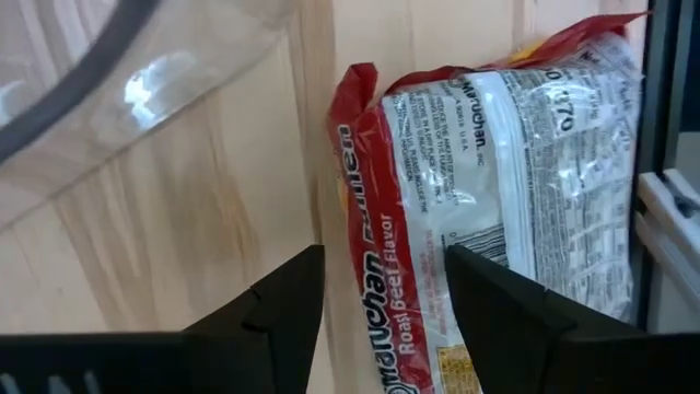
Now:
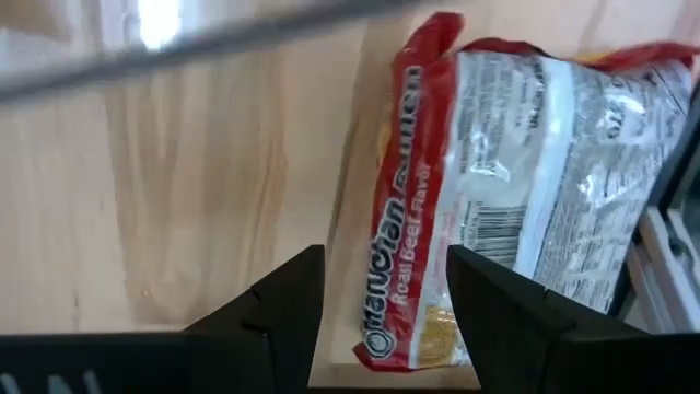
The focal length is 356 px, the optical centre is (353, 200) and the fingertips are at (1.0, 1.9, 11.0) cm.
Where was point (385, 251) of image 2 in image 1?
[376, 306]
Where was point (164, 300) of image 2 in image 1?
out of view
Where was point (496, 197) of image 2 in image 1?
[468, 223]
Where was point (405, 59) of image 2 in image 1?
[334, 120]
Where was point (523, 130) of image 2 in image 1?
[472, 151]
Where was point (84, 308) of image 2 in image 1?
out of view
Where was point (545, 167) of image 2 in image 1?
[508, 180]
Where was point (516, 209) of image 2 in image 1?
[494, 228]
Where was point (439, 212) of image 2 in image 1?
[414, 256]
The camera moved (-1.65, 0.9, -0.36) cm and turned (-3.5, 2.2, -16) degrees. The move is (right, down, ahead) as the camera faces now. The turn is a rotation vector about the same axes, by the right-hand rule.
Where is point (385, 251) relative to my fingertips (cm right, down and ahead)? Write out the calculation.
Same point in image 1: (376, 306)
Lens distortion: small
With the camera's turn undone = (376, 306) rotated by (3.5, -2.2, 16) degrees = (336, 283)
Shift in x = 336 − 385 = -49 px
Pixels from centre = 336 − 353 = -17 px
Depth = (focal length × move right − pixels from centre × move ahead) ÷ shift = (356 × (-1.65) − (-17) × (-0.36)) ÷ (-49) = (-587.4 − 6.12) ÷ (-49) = -593.52 ÷ (-49) = 12.1 cm
Right of the camera = (x − centre x) × depth ÷ focal length = (385 − 353) × 12.1 ÷ 356 = 1.1 cm
Down from the camera = (y − centre y) × depth ÷ focal length = (251 − 200) × 12.1 ÷ 356 = 1.7 cm
From the fingertips = (right, down, depth) − fingertips = (1.1, 1.7, 12.1) − (1.0, 1.9, 11.0) = (0.1, -0.2, 1.1) cm
Is that point where the fingertips would close? maybe
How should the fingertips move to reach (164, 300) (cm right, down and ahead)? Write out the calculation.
Same point in image 1: out of view, so can't triangulate
Estimated depth ≈ 14.0 cm
Right of the camera = (x − centre x) × depth ÷ focal length = (164 − 353) × 14.0 ÷ 356 = -7.4 cm
Down from the camera = (y − centre y) × depth ÷ focal length = (300 − 200) × 14.0 ÷ 356 = 3.9 cm
From the fingertips = (right, down, depth) − fingertips = (-7.4, 3.9, 14.0) − (1.0, 1.9, 11.0) = (-8.4, 2.0, 3.0) cm
Is that point where the fingertips would close? no
